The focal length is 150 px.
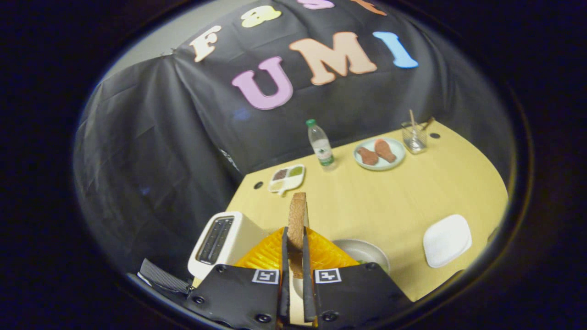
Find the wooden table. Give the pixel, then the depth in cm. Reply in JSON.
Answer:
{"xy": [394, 201], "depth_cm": 34.8}

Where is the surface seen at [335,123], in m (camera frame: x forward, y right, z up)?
(0.748, 0.203, 0.294)

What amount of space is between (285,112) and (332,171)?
1.450ft

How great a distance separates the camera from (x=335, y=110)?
706mm

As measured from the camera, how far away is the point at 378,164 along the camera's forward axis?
0.495m

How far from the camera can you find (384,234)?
0.927 ft

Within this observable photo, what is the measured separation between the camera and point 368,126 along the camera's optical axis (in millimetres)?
725

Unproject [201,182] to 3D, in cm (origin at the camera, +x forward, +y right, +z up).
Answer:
(77.2, -57.9, -8.0)

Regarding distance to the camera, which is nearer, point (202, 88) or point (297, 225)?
point (297, 225)

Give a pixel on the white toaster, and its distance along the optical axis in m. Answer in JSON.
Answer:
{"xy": [219, 243], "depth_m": 0.243}

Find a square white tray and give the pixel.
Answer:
(447, 239)

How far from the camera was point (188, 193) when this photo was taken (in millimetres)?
690

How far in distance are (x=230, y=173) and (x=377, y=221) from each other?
0.919 meters

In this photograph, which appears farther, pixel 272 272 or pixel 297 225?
pixel 297 225

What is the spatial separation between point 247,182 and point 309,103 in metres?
0.588

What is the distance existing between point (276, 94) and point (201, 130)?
1.747 feet

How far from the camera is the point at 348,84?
605 mm

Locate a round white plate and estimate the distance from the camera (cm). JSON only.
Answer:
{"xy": [367, 251], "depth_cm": 25.7}

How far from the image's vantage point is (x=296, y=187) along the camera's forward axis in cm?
59.2

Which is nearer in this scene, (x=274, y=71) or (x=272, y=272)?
(x=272, y=272)

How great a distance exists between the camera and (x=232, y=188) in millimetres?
949

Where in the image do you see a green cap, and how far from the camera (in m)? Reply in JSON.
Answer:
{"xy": [311, 122], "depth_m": 0.489}
